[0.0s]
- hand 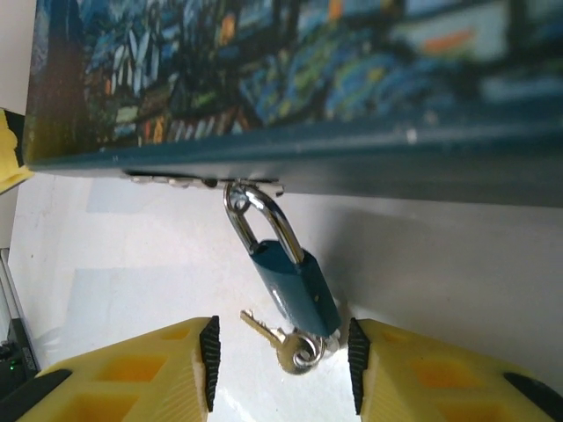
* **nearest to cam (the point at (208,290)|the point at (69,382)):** The point at (69,382)
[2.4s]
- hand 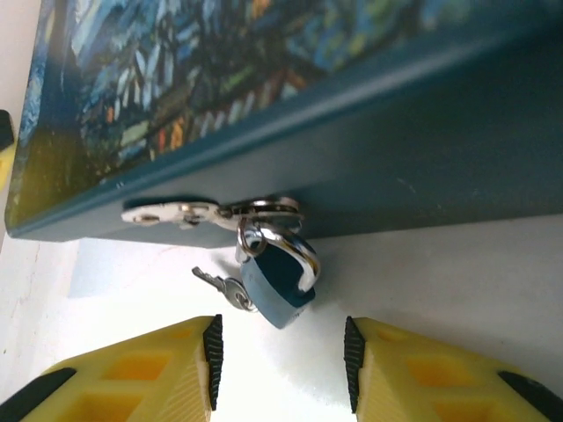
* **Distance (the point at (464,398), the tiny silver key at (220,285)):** 98 millimetres
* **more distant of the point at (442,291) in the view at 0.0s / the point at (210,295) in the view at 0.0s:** The point at (210,295) in the view at 0.0s
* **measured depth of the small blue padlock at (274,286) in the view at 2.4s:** 93 millimetres
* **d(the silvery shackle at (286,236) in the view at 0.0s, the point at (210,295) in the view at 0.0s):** 87 millimetres
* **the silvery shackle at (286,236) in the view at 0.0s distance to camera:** 91 millimetres
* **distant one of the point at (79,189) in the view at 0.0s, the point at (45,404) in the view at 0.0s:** The point at (79,189) in the view at 0.0s
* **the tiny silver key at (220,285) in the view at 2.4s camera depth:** 139 millimetres
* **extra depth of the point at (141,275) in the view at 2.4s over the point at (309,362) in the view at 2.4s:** 88 millimetres
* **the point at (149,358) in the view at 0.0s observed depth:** 72 millimetres
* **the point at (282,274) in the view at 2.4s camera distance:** 95 millimetres
